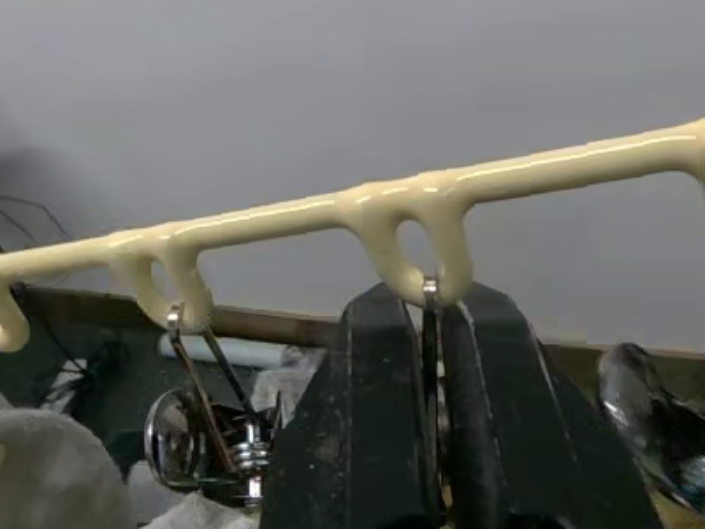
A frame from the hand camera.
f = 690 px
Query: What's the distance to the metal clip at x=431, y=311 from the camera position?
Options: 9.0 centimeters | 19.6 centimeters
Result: 9.0 centimeters
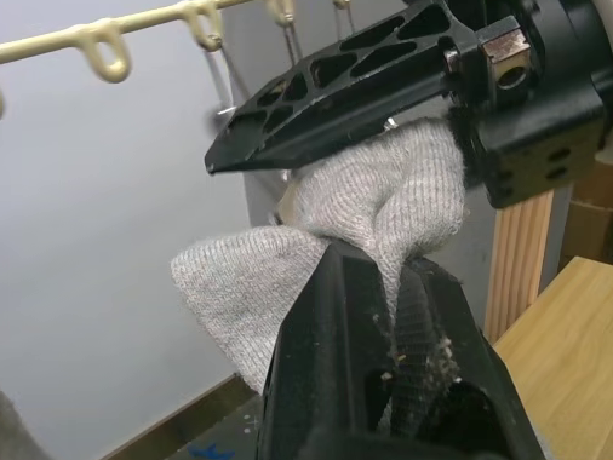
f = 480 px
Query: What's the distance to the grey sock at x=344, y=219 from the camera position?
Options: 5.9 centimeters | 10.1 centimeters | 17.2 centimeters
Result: 10.1 centimeters
